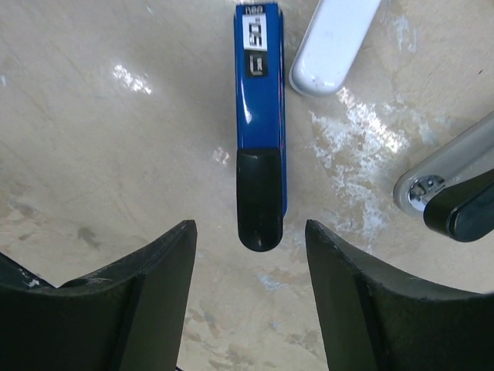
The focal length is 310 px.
Prompt: if the hand moves 20 cm straight ahead, does it still fall short of the blue stapler seen at [258, 22]
Answer yes or no.
Response: no

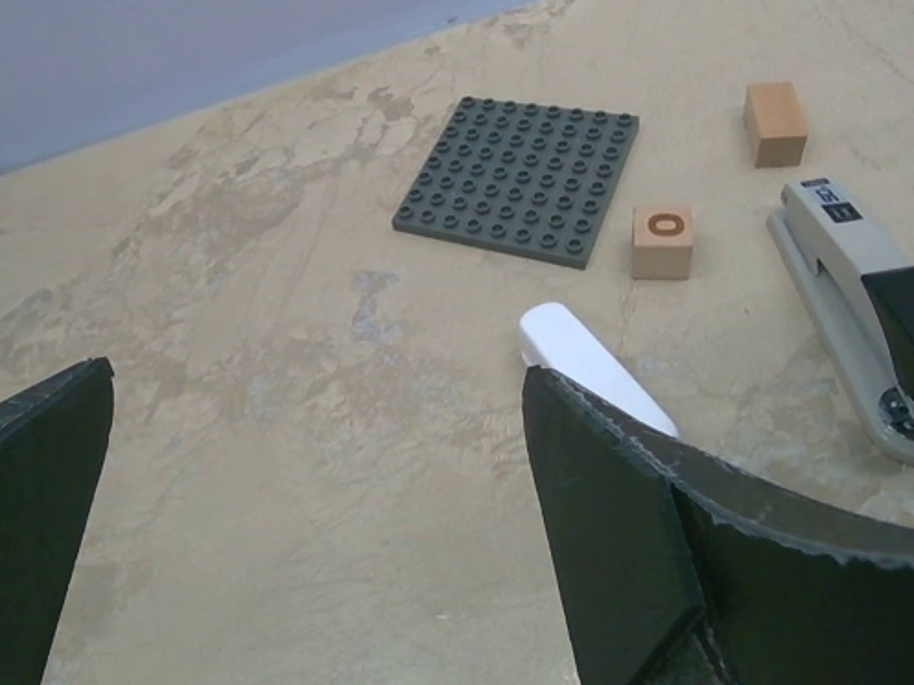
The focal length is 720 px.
Prompt: if the hand moves 5.3 cm straight ahead, does it still fall short of the grey stapler seen at [870, 301]
Answer yes or no.
Response: yes

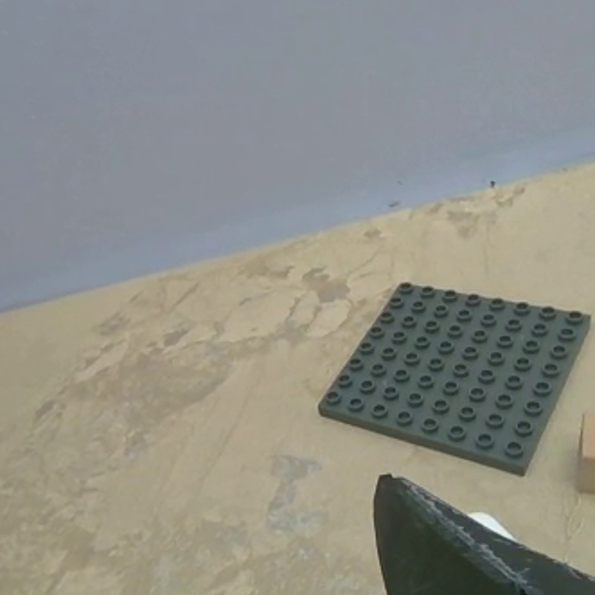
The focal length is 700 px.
Prompt: if the hand moves 30 cm straight ahead, does it still fall short of the dark grey studded plate seen at [457, 374]
Answer yes or no.
Response: no

